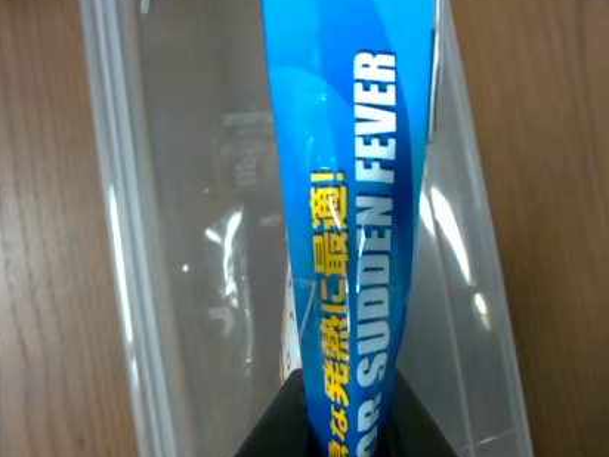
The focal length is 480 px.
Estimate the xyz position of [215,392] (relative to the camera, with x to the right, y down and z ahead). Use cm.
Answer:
(-4.4, 8.3, 24.6)

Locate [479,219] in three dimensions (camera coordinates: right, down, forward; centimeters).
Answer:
(11.0, -0.6, 29.3)

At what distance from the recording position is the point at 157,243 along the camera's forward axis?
0.818 feet

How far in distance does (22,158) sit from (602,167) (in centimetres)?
35.4

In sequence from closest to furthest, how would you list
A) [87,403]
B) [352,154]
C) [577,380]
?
[352,154], [87,403], [577,380]

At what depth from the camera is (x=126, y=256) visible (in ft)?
0.81

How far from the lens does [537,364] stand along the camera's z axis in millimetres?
289

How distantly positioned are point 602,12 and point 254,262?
0.32 meters

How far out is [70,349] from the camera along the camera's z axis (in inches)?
9.25

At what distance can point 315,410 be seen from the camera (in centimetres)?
6.6

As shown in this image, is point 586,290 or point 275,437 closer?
point 275,437

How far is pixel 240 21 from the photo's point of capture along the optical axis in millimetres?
275

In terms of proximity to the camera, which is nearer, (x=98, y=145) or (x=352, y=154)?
(x=352, y=154)

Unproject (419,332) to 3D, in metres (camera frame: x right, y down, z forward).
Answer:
(0.067, 0.060, 0.275)

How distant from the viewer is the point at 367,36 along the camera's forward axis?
0.06 m

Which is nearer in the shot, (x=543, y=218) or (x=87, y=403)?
(x=87, y=403)

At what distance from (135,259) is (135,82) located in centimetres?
9.2

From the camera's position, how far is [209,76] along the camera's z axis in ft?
0.88

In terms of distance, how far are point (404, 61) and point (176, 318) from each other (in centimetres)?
21.3

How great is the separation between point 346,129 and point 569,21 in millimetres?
356

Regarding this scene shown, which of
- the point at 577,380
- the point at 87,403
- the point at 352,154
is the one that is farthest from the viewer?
the point at 577,380

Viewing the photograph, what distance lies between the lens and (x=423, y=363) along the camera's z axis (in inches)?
10.76
